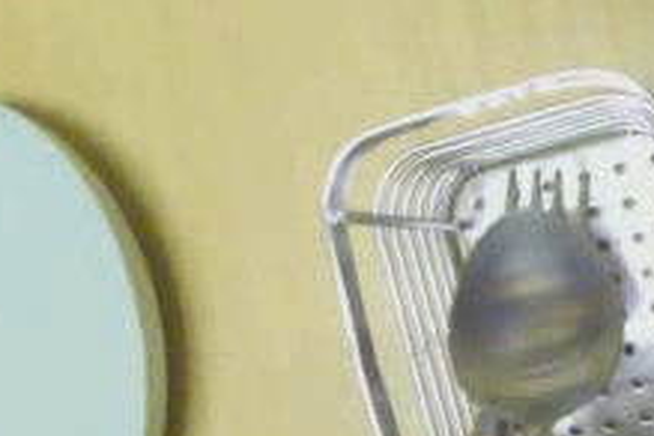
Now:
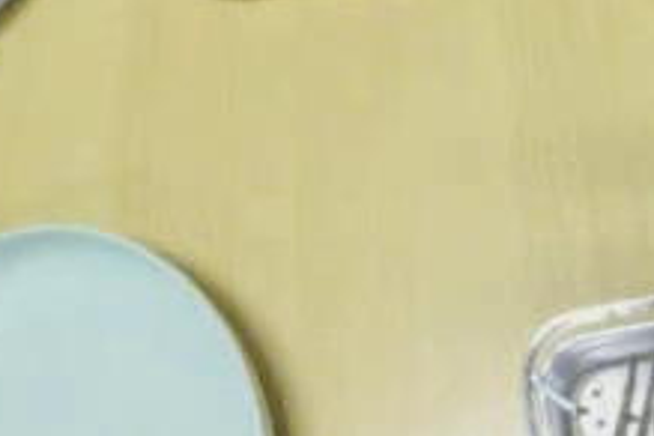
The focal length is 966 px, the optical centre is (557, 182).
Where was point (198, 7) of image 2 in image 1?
out of view
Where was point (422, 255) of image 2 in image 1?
[289, 61]
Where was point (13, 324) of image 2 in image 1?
out of view
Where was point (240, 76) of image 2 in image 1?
out of view
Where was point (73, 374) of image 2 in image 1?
out of view
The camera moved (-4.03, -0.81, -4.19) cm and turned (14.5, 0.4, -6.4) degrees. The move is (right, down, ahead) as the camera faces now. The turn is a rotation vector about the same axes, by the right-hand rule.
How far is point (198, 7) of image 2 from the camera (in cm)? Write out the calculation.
In image 1: out of view, so can't triangulate
Depth by eye: about 41.7 cm
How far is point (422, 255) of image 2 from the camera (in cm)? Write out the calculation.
In image 1: (289, 61)
Lens distortion: too large to triangulate
Depth by eye: about 35.5 cm
